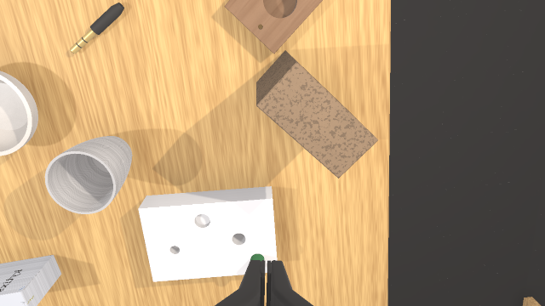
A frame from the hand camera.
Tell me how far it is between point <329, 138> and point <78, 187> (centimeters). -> About 24 cm.
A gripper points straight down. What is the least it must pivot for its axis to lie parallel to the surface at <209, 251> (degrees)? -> About 90 deg.
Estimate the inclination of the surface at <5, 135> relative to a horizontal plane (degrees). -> About 46 deg.
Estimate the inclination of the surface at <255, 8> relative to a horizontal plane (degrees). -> About 0 deg.
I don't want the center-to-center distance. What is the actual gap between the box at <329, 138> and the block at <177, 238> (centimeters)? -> About 7 cm.
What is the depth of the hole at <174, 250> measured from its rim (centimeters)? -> About 1 cm.
